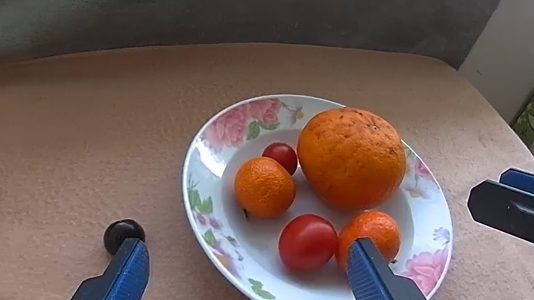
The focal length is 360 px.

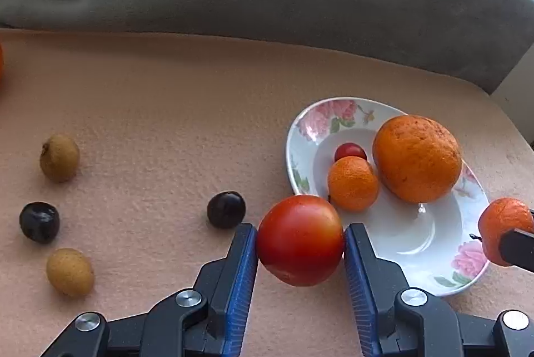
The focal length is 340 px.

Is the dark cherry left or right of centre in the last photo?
left
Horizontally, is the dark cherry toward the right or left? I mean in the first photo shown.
left
